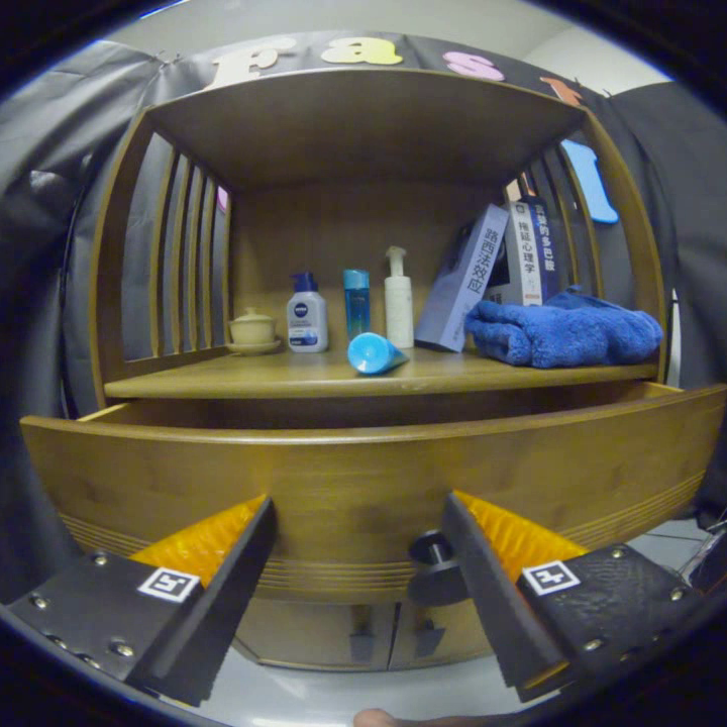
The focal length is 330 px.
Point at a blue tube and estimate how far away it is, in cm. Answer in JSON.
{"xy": [374, 352], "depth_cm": 24.2}
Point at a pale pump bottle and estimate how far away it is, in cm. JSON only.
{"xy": [398, 300], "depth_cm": 50.3}
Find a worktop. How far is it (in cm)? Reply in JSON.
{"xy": [313, 382], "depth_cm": 23.5}
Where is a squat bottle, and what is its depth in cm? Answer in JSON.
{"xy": [308, 315], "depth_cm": 48.0}
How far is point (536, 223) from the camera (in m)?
0.382
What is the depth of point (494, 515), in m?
0.120
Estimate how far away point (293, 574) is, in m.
0.169
